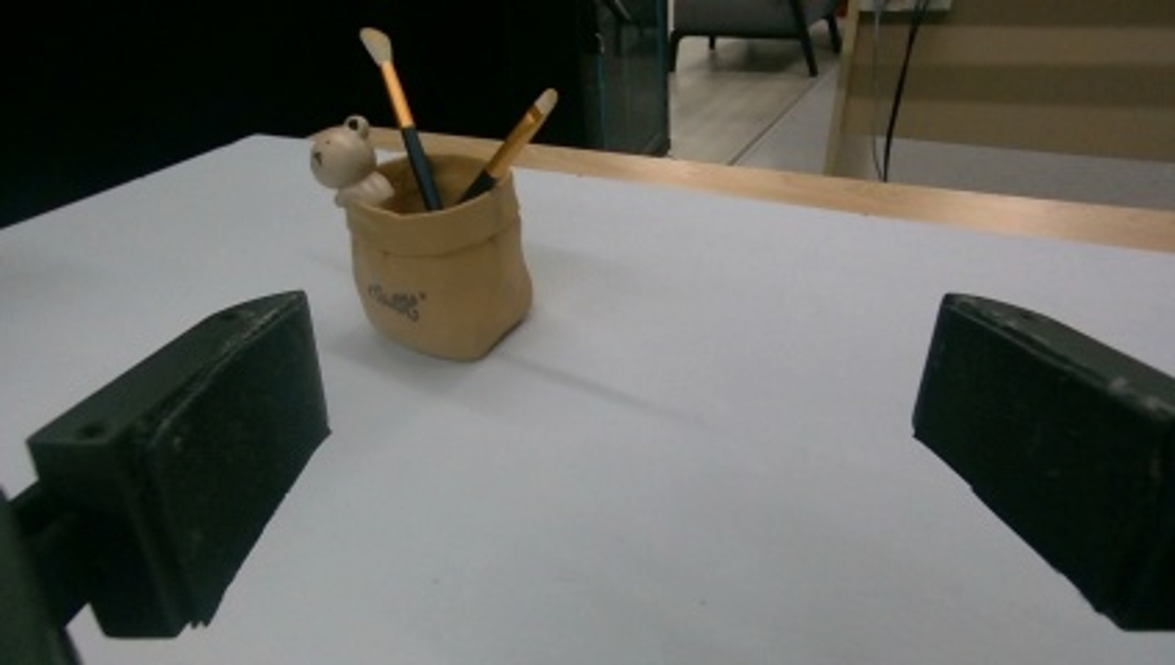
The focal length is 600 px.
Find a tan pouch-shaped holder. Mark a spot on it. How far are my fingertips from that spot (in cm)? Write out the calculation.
Where the fingertips would meet: at (633, 367), depth ≈ 11.2 cm
Tan pouch-shaped holder: at (442, 278), depth ≈ 25.5 cm
Ahead = object depth - fingertip depth = 25.5 - 11.2 = 14.3 cm
Right of the fingertips ≈ -7.0 cm
Down from the fingertips ≈ -2.9 cm
Total distance = sqrt(ahead^2 + right^2 + down^2) = sqrt(14.3^2 + (-7.0)^2 + (-2.9)^2) = 16.2 cm
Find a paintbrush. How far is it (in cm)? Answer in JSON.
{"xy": [417, 159], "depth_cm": 28.3}
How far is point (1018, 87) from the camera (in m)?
1.223
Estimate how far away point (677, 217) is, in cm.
38.6
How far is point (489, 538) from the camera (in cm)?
20.3
